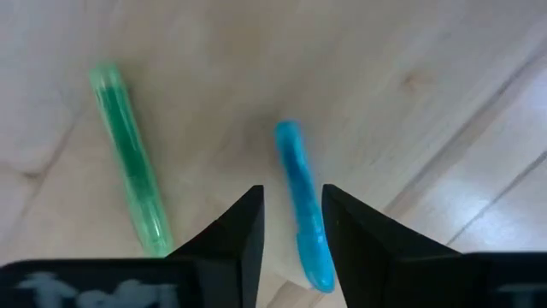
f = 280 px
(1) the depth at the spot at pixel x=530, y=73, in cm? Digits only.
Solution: 11.4
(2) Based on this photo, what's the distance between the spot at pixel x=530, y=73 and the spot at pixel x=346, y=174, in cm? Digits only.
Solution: 8.6
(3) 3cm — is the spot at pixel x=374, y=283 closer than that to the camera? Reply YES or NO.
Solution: NO
